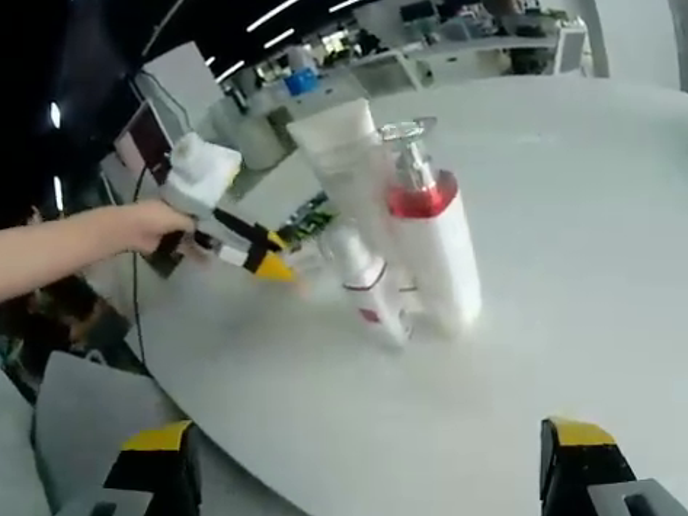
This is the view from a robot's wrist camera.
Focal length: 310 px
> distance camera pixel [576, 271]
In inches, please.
about 8.7 in
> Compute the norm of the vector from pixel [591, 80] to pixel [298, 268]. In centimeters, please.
about 98.9 cm
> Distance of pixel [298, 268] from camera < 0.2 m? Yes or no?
no
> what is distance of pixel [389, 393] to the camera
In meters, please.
about 0.223 m
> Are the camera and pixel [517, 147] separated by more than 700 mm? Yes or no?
no
